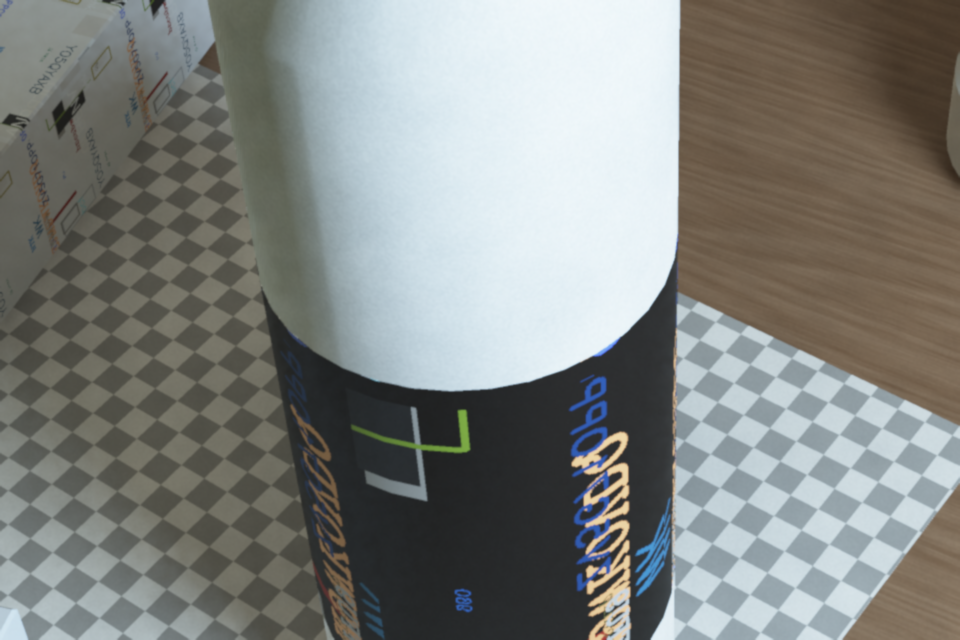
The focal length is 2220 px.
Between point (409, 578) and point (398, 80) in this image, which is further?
point (409, 578)

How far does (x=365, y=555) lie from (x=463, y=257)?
0.103m

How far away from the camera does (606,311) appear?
43.1 cm

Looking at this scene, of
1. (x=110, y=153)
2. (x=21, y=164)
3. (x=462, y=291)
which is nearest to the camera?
(x=462, y=291)

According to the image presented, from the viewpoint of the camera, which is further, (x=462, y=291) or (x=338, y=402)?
(x=338, y=402)

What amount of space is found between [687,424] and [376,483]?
7.19 inches

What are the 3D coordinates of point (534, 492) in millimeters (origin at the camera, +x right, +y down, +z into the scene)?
(11, 36, 458)

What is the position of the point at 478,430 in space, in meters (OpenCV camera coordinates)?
(0.000, 0.022, 0.441)

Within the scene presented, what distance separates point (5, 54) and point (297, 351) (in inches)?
10.44

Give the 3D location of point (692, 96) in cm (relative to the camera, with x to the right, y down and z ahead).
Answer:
(6.9, -7.3, 72.1)

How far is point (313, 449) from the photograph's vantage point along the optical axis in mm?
472

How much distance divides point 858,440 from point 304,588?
159mm

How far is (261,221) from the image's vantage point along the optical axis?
1.408 ft

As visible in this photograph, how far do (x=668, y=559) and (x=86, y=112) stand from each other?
0.856 ft

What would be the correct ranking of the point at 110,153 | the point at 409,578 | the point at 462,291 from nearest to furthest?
1. the point at 462,291
2. the point at 409,578
3. the point at 110,153

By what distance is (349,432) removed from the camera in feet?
1.488

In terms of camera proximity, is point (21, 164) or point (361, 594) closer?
point (361, 594)

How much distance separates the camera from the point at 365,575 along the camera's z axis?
1.612 ft

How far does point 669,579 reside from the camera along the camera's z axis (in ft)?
1.738

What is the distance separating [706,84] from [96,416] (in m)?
0.229

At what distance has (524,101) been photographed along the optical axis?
15.03 inches

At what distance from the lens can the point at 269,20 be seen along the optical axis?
0.383 meters

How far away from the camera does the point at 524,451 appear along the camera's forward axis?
448 mm
